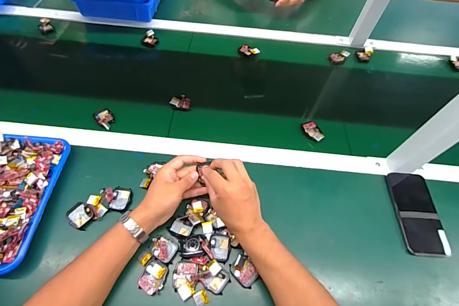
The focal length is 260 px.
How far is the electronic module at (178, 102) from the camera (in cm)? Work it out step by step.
Opposite edges: (168, 102), (191, 102)
True span across the view ~ 5.5 cm
Span in the image = 191 - 168 = 23 px
Depth = focal length * true span / span in the image = 260 * 5.5 / 23 = 62.2 cm
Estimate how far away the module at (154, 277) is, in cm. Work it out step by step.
Opposite edges: (161, 262), (145, 293)
True span across the view ~ 5.6 cm
Span in the image = sqrt((161 - 145)**2 + (293 - 262)**2) = 35 px
Depth = focal length * true span / span in the image = 260 * 5.6 / 35 = 41.6 cm
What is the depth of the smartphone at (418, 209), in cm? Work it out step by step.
Opposite edges: (403, 173), (431, 256)
True span across the view ~ 17.2 cm
Span in the image = sqrt((431 - 403)**2 + (256 - 173)**2) = 88 px
Depth = focal length * true span / span in the image = 260 * 17.2 / 88 = 50.8 cm
